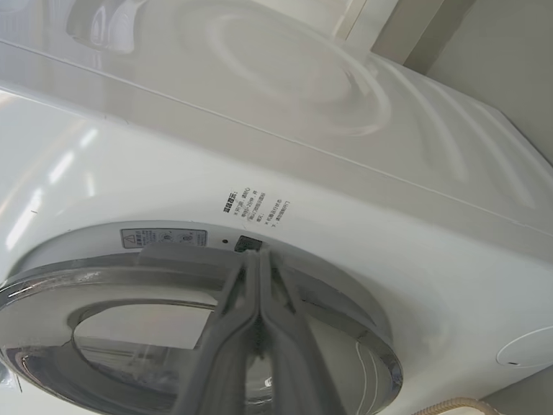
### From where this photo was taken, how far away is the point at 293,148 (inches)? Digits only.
10.5

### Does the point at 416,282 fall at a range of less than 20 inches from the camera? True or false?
true

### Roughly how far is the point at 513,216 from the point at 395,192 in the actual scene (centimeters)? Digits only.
12.7

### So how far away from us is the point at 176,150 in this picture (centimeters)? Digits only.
22.2

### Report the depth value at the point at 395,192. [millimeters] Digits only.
279

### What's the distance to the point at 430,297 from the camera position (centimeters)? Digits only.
32.6

